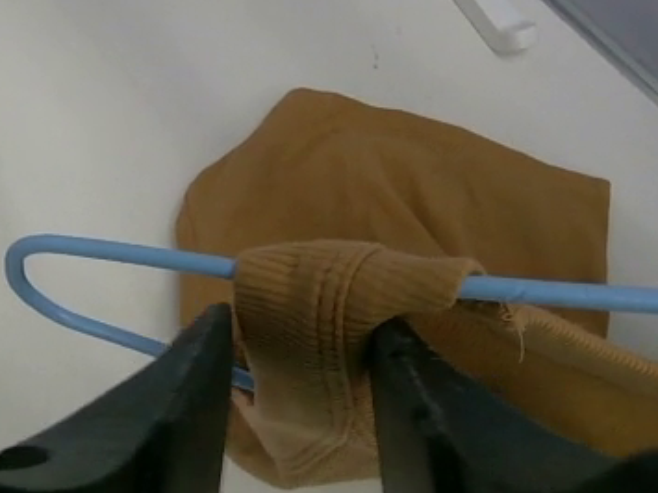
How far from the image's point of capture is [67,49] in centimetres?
51.1

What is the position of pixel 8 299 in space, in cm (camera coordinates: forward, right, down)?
(43.0, -19.3, 3.2)

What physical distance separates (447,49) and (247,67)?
16.7 centimetres

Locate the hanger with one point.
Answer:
(647,295)

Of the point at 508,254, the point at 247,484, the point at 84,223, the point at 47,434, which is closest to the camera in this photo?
the point at 47,434

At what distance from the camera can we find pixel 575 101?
0.59 m

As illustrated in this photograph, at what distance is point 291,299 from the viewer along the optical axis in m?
0.14

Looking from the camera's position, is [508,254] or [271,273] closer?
[271,273]

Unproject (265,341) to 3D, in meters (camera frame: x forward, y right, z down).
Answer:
(0.149, -0.013, 0.020)

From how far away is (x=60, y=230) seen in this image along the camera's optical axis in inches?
17.79

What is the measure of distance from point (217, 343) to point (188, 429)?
0.110 feet

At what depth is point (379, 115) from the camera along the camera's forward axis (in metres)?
0.52

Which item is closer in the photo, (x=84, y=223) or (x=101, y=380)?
(x=101, y=380)

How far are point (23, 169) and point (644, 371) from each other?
0.42m

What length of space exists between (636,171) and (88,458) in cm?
57.5

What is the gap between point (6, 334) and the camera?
0.42m

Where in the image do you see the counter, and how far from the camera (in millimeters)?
(149, 28), 532 millimeters

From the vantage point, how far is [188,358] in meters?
0.11

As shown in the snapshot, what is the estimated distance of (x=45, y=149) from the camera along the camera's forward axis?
0.47 meters
